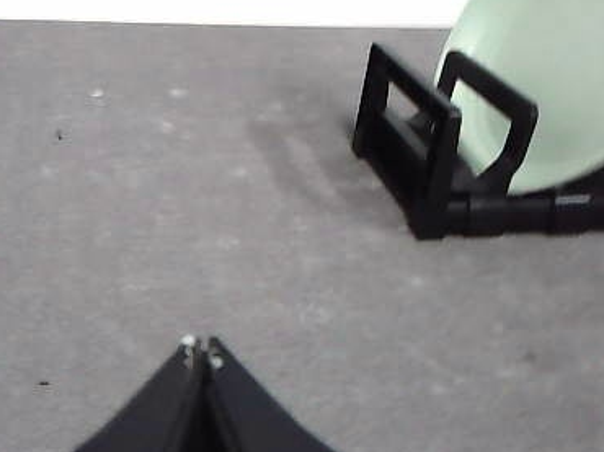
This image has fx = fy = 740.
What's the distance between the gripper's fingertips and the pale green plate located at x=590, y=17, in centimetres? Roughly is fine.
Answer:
42
